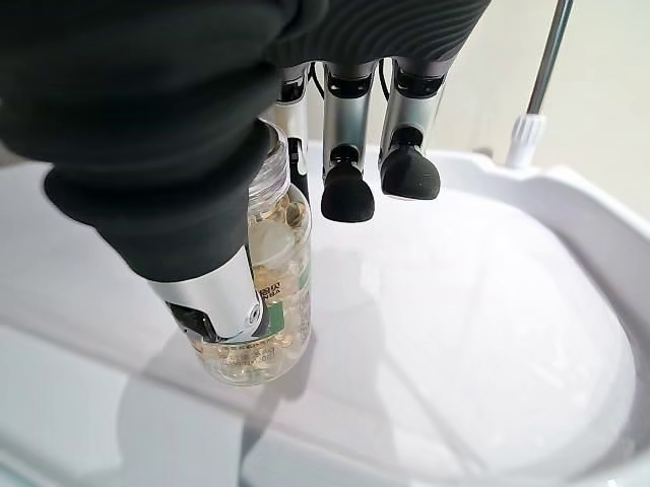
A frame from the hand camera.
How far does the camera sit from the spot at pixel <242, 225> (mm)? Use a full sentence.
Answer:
The spot at pixel <242, 225> is at a depth of 72 mm.
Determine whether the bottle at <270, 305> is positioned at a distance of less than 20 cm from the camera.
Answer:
yes
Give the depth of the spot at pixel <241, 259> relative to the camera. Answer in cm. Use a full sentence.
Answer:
The spot at pixel <241, 259> lies at roughly 7.8 cm from the camera.
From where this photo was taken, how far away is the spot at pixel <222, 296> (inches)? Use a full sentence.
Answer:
Along the camera's viewing axis, the spot at pixel <222, 296> is 3.1 in out.
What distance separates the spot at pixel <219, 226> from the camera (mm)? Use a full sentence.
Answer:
Relative to the camera, the spot at pixel <219, 226> sits at a depth of 64 mm.
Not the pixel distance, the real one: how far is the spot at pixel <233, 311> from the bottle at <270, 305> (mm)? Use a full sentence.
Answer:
In the real scene, the spot at pixel <233, 311> and the bottle at <270, 305> are separated by 28 mm, point to point.
